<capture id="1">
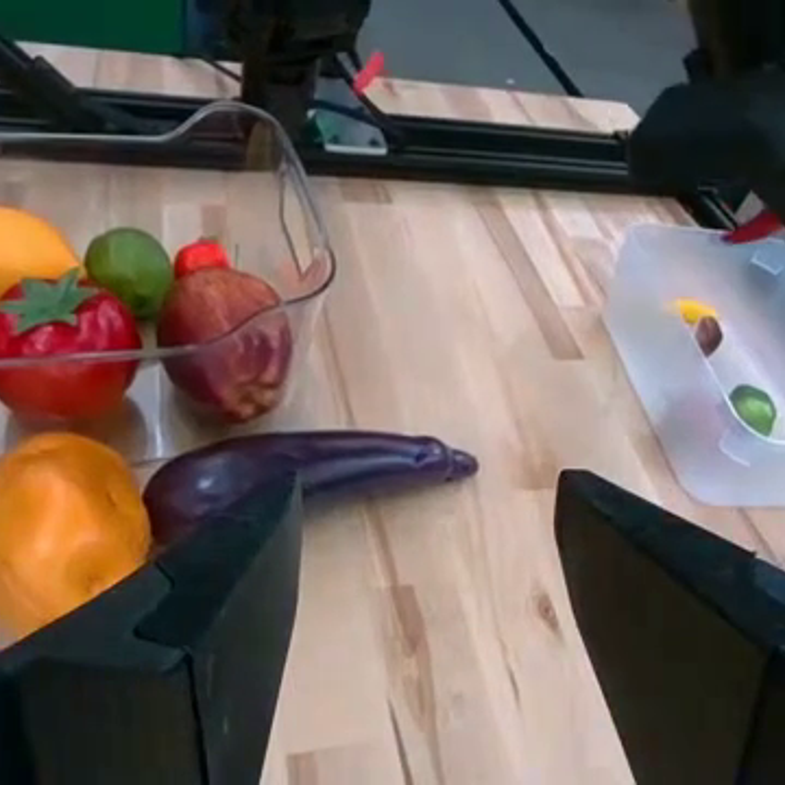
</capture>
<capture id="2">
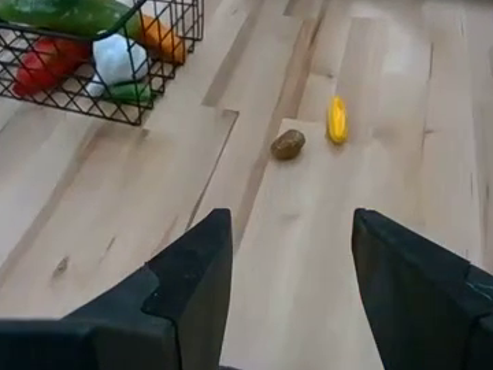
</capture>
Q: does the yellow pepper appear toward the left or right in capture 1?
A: left
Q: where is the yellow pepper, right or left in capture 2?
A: right
